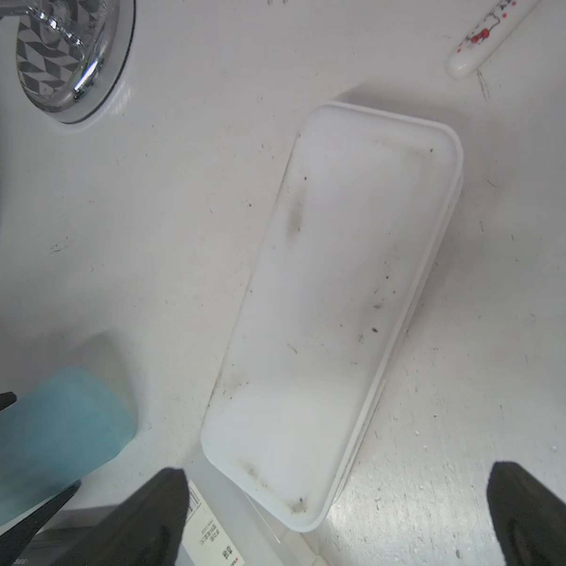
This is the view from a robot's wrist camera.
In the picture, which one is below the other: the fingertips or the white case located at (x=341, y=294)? In the picture, the fingertips are below the white case located at (x=341, y=294).
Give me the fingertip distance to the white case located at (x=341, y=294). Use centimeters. The gap is 8.3 centimeters.
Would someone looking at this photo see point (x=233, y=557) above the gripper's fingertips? No.
